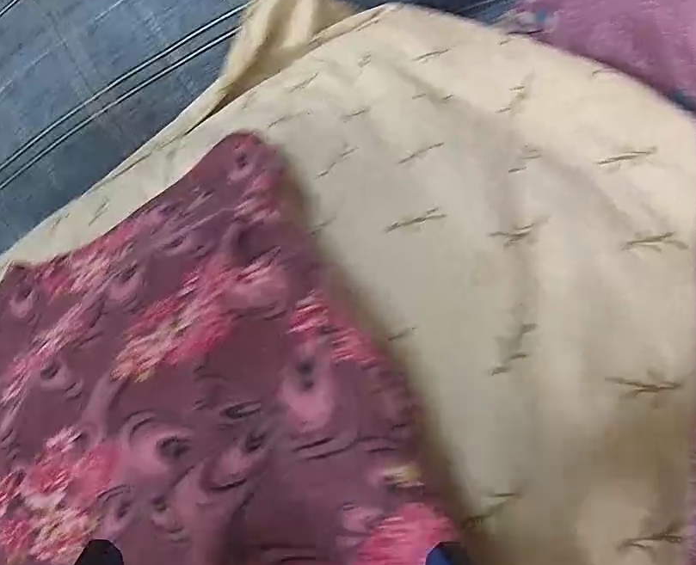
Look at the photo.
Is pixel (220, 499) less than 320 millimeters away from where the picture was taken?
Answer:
Yes.
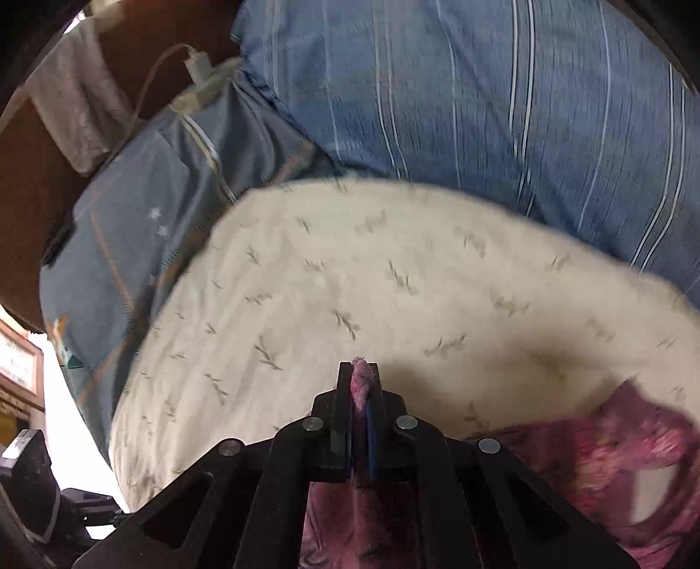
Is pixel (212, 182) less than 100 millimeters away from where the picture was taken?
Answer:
No.
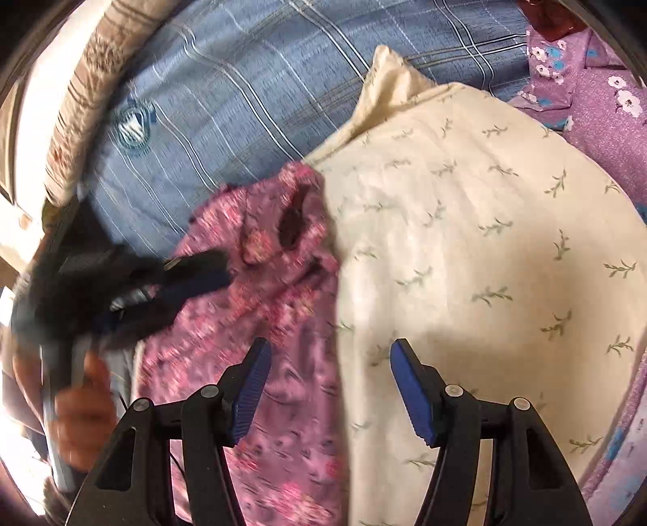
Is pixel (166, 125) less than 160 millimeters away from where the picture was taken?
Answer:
No.
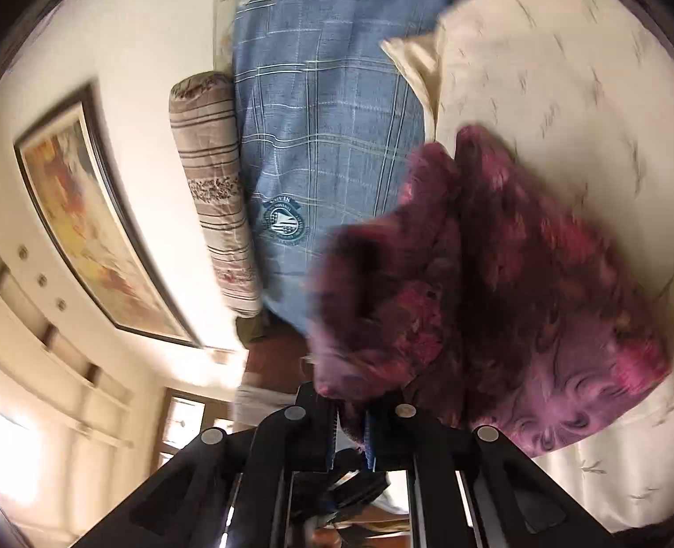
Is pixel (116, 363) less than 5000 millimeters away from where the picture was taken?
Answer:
Yes.
